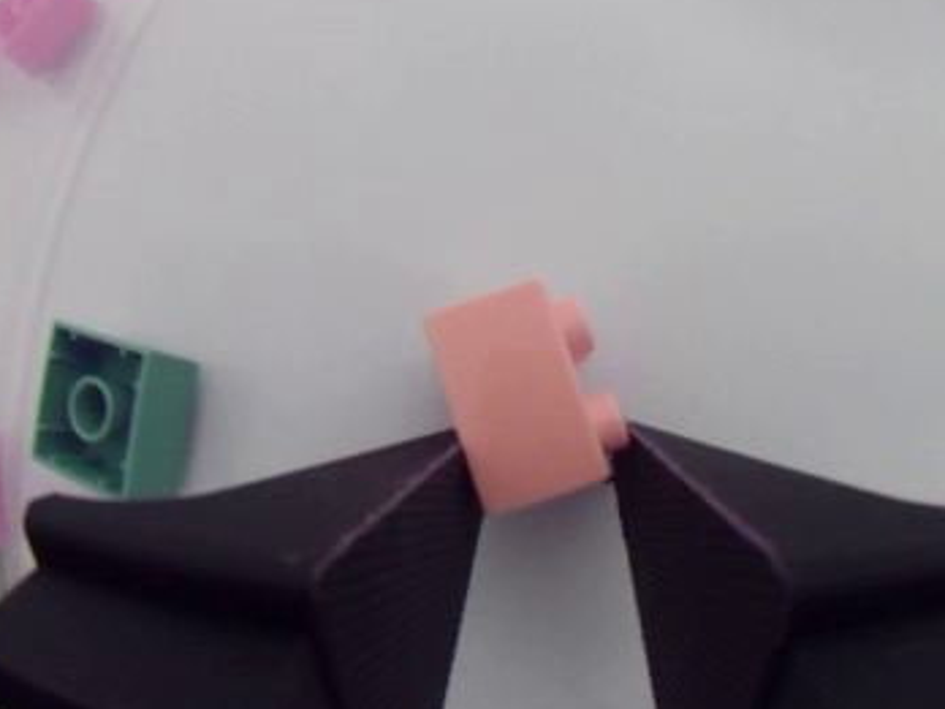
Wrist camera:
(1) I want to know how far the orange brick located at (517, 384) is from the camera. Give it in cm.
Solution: Approximately 8.8 cm.
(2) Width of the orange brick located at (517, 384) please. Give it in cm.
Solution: Approximately 2.0 cm.
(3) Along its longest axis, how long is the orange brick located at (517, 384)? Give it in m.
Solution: Approximately 0.032 m.
